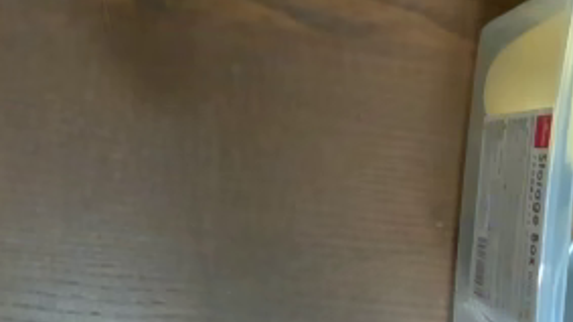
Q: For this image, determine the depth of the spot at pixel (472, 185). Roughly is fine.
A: Roughly 29 cm
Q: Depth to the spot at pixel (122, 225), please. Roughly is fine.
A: Roughly 28 cm
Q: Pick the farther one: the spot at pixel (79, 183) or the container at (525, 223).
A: The spot at pixel (79, 183)
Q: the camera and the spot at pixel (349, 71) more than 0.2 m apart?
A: Yes
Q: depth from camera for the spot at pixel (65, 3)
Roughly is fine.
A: Roughly 28 cm
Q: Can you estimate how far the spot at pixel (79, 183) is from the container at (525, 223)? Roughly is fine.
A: Roughly 18 cm
